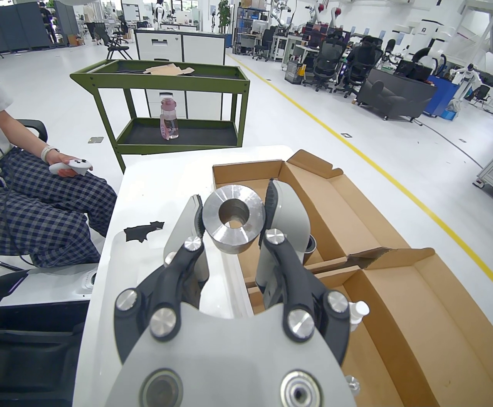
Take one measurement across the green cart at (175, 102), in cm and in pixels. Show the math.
Real span ≈ 67.4 cm
Edges: (101, 118), (248, 87)
Span in pixels = √((248 − 101)² + (118 − 87)²) = 150 px
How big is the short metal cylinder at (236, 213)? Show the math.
Real span ≈ 3.8 cm
Edges: (212, 238), (256, 193)
Span in pixels = √((256 − 212)² + (238 − 193)²) = 63 px
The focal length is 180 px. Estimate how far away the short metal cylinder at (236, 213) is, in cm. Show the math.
Distance from the camera = focal length × real span ÷ span in pixels = 180 × 3.8 ÷ 63 = 10.9 cm
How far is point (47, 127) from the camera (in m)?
1.775
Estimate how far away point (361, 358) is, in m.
0.273
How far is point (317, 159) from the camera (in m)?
0.563
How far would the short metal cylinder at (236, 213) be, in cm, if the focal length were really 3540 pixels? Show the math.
Distance from the camera = focal length × real span ÷ span in pixels = 3540 × 3.8 ÷ 63 = 213.5 cm
